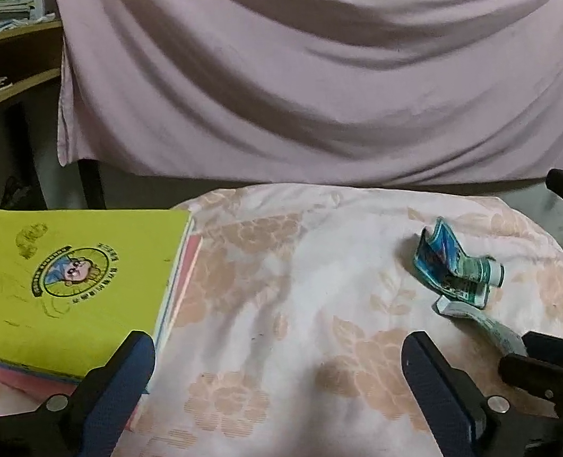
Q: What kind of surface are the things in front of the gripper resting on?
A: They are resting on a surface covered with a pale cloth that has a faded floral pattern.
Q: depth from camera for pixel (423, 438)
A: 11.1 cm
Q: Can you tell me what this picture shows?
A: It shows a black gripper over a pale floral cloth, with a yellow-green book-like item on the left and a crumpled teal object on the right.
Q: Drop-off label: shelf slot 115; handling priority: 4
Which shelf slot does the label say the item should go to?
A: Shelf slot 115
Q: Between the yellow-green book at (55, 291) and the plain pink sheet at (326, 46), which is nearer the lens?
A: the yellow-green book
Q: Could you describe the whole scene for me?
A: A black gripper reaches in from the bottom of the view over a surface covered in pale floral cloth. On the left is a yellow-green cover with a round cartoon emblem, lying on something pink, and on the right are a crumpled teal object and a pale, narrow piece near it. A plain mauve cloth hangs across the back, with part of a wooden shelf at the upper left.
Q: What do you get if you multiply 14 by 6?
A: 84
